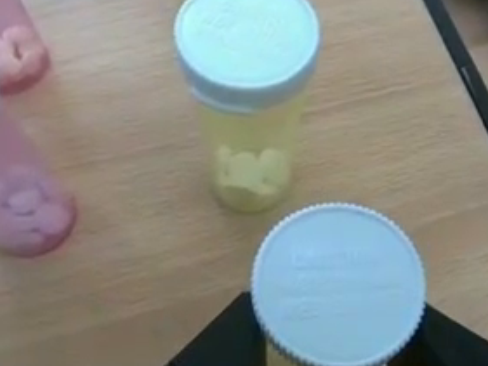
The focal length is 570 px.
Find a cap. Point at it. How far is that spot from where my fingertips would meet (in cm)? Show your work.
Where the fingertips would meet: at (337, 324), depth ≈ 10.9 cm
Cap: at (336, 285), depth ≈ 8.3 cm
Forward = object depth - fingertip depth = 8.3 - 10.9 = -2.6 cm
Right of the fingertips ≈ -0.3 cm
Down from the fingertips ≈ -1.0 cm
Distance = sqrt(forward^2 + right^2 + down^2) = sqrt((-2.6)^2 + (-0.3)^2 + (-1.0)^2) = 2.8 cm
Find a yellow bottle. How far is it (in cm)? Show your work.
Location: (247, 21)
Edge pixels: (198, 105), (310, 75)
Size in pixels = sqrt((310 - 198)^2 + (105 - 75)^2) = 116 px
Real size ≈ 2.1 cm
Depth = focal length * real size / size in pixels = 570 * 2.1 / 116 = 10.3 cm
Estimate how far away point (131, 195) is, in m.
0.154
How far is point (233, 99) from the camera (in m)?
0.098
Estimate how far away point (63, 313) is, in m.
0.143
